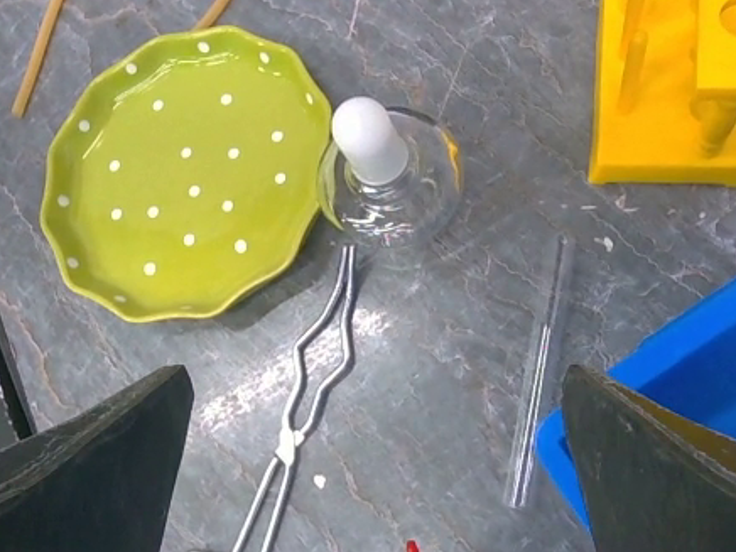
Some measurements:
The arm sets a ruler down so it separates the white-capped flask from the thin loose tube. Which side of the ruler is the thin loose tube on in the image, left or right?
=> right
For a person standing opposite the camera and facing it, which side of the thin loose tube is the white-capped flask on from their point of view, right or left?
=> right
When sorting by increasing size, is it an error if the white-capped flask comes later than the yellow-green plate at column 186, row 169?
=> yes
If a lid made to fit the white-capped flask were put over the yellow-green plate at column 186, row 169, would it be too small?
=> yes
